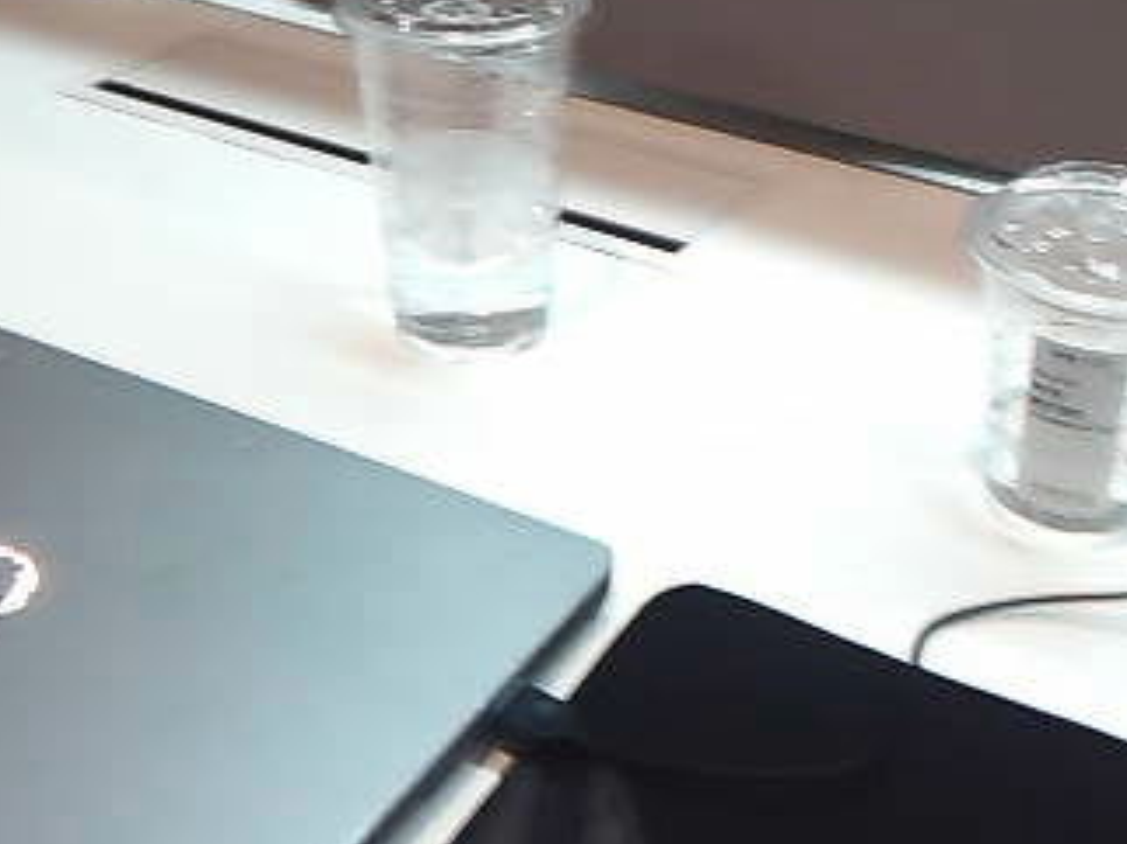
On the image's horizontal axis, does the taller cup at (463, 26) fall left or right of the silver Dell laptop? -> right
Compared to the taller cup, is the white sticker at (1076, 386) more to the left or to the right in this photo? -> right
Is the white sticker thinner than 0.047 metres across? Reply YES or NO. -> YES
